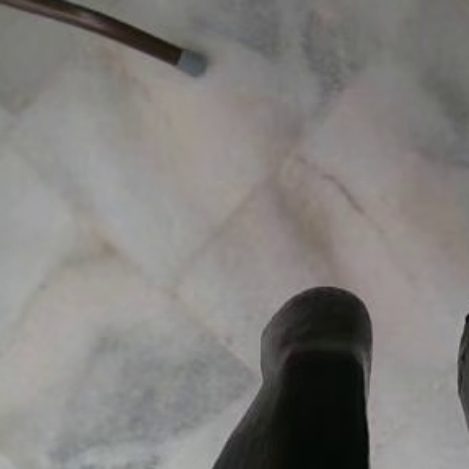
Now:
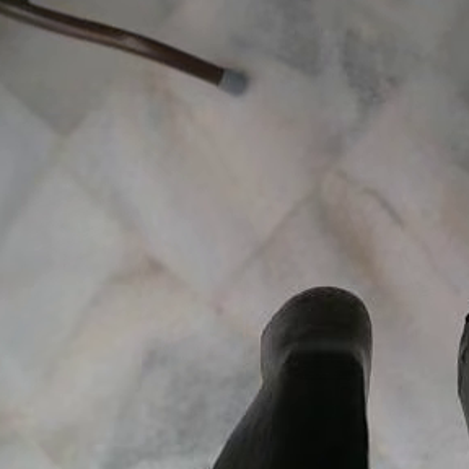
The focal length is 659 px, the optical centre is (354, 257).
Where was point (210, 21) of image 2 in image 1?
[169, 0]
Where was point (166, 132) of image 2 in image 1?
[122, 113]
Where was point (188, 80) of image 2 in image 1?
[144, 60]
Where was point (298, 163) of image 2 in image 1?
[257, 147]
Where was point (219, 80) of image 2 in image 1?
[177, 60]
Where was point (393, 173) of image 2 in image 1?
[352, 159]
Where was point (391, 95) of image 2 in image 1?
[352, 80]
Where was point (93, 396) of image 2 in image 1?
[41, 382]
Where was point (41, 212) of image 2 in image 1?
out of view
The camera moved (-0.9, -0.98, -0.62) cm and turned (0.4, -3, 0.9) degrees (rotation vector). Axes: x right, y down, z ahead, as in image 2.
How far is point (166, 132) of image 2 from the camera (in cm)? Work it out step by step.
Same point in image 1: (122, 113)
Lens distortion: small
With the camera's turn undone = (122, 113) rotated by (-0.4, 3, -0.9) degrees = (158, 124)
Disparity in x = 158 - 166 = -8 px, too small to triangulate
Estimated depth ≈ 75.3 cm
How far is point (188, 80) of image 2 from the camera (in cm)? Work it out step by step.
Same point in image 1: (144, 60)
Lens distortion: small
With the camera's turn undone = (144, 60) rotated by (-0.4, 3, -0.9) degrees = (179, 71)
Disparity in x = 179 - 188 = -9 px, too small to triangulate
Estimated depth ≈ 75.7 cm
